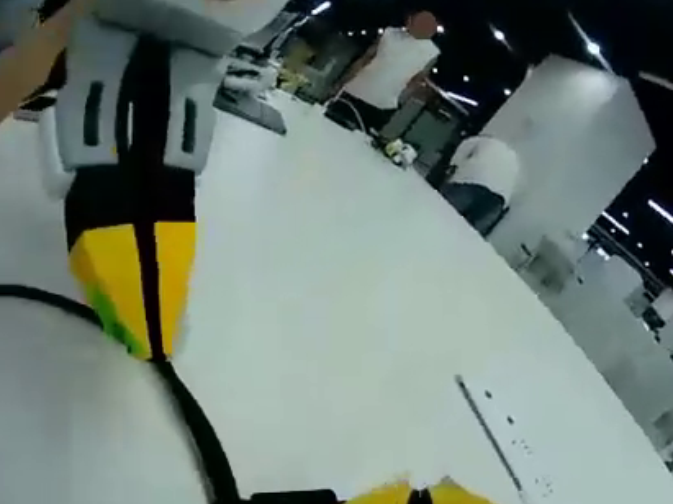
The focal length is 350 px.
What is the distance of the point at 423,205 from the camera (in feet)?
2.971

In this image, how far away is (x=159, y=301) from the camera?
11.4cm

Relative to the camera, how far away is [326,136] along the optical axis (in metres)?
0.991

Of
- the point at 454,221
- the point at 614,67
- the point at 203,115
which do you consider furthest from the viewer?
the point at 614,67

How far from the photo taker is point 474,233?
102.9 cm

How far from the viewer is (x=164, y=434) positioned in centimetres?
12.8

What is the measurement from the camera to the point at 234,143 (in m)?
0.501

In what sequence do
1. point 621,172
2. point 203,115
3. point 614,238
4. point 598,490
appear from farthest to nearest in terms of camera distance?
point 614,238
point 621,172
point 598,490
point 203,115

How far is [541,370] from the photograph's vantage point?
0.404m

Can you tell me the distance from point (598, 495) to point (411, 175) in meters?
1.231

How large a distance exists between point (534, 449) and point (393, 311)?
19.3 cm

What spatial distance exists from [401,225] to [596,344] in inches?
25.28

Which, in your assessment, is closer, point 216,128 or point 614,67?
point 216,128

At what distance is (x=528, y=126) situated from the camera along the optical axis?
259.3 centimetres

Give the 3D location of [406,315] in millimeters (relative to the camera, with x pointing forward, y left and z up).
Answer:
(335, -70, -63)

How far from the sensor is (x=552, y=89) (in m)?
2.460

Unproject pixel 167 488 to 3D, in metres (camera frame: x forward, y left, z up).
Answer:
(0.107, 0.078, -0.090)

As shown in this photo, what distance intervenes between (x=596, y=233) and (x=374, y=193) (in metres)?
5.913

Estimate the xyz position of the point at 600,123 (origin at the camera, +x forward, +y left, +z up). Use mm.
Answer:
(2086, -2025, 1196)

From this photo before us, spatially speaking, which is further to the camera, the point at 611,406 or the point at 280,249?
the point at 611,406

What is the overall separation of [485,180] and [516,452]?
1699 millimetres

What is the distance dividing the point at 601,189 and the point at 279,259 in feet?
10.477

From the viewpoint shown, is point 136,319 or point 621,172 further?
point 621,172
